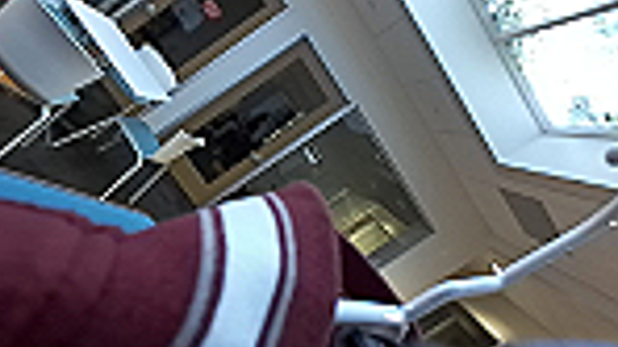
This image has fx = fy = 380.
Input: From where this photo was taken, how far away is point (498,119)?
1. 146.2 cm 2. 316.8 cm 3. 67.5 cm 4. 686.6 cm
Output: 2
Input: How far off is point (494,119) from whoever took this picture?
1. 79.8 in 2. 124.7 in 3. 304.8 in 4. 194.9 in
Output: 2
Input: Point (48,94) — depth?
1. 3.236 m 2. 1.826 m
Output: 2
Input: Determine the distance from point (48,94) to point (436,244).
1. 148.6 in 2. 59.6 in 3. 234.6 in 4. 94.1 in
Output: 1
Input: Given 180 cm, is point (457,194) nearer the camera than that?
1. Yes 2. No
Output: 2
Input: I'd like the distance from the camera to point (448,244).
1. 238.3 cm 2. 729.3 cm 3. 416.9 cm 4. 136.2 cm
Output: 3
